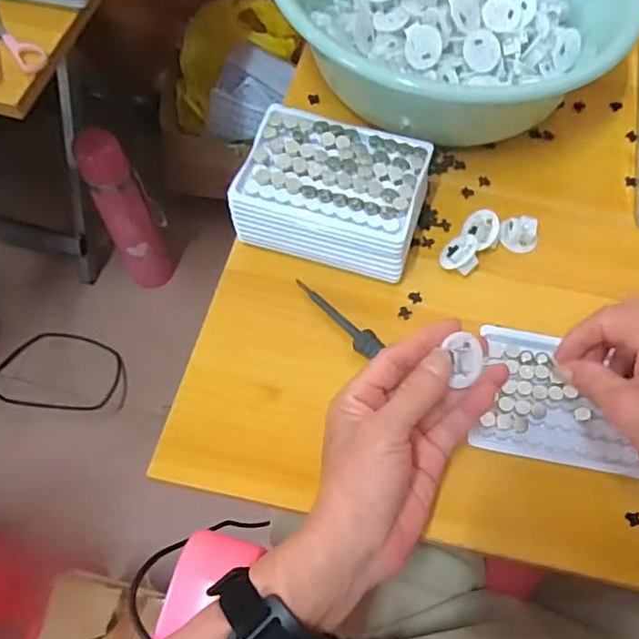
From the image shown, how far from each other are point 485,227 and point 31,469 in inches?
27.43

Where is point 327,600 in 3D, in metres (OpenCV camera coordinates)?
(0.004, 0.147, 0.294)

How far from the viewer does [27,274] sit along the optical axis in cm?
94.7

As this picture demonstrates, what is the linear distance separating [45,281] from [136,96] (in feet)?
1.115

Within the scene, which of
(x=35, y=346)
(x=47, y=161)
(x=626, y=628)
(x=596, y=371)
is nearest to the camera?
(x=596, y=371)

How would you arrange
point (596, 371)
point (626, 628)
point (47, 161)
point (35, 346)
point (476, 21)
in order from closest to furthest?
1. point (596, 371)
2. point (626, 628)
3. point (476, 21)
4. point (35, 346)
5. point (47, 161)

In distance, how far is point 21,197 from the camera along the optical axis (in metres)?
1.019

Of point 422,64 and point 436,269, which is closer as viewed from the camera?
point 436,269

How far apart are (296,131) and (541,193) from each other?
0.209 metres

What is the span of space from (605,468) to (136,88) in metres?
0.952

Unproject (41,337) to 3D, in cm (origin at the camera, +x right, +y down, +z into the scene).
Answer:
(-40.2, 3.2, 91.8)

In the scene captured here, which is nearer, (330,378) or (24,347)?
(330,378)

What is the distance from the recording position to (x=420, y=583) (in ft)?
1.339

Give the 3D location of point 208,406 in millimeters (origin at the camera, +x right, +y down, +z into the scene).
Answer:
(-74, 61, 409)

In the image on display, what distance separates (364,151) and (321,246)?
76 mm

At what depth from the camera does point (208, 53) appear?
0.978 m

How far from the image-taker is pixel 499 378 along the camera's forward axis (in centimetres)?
33.9

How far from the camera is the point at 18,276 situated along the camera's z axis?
0.944 m

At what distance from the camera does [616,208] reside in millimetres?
490

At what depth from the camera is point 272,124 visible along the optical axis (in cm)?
45.8

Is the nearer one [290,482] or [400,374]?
[400,374]

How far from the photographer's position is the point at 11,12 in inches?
22.77

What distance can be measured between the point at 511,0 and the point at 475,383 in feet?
1.139
